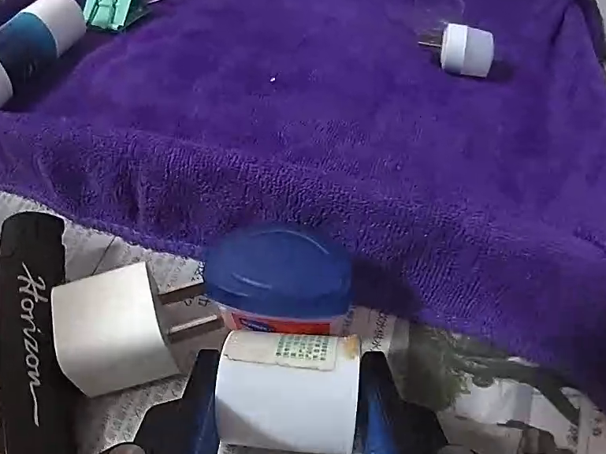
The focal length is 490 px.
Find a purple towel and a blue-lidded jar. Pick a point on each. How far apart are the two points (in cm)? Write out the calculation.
Purple towel: at (321, 131), depth ≈ 18.3 cm
Blue-lidded jar: at (277, 277), depth ≈ 10.8 cm
Gap across the image ≈ 5.2 cm
Depth gap = 18.3 - 10.8 = 7.5 cm
Total distance = √(gap across the image² + depth gap²) = √(5.2² + 7.5²) = 9.1 cm
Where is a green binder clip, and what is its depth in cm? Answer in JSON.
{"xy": [112, 5], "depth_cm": 24.4}
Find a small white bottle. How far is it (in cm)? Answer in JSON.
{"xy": [285, 403], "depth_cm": 9.9}
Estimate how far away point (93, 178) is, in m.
0.14
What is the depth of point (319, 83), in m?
0.20
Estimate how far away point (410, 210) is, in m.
0.11
